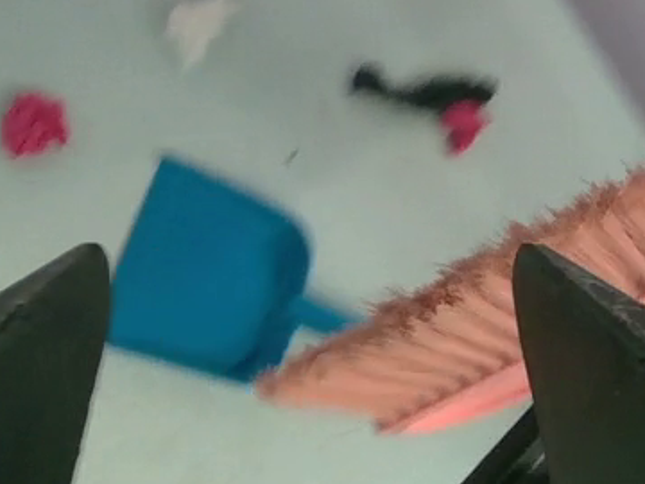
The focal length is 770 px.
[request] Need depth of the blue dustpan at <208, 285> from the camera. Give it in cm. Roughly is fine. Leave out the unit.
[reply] 48
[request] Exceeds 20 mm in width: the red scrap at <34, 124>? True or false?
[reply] True.
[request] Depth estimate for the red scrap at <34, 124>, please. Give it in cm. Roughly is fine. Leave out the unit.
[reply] 45
